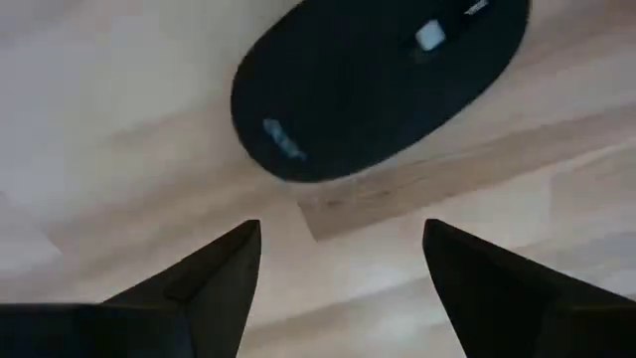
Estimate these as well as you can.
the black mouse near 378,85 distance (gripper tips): 2in
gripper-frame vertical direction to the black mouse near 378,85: up
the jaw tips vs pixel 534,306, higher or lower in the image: higher
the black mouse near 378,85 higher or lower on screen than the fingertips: higher
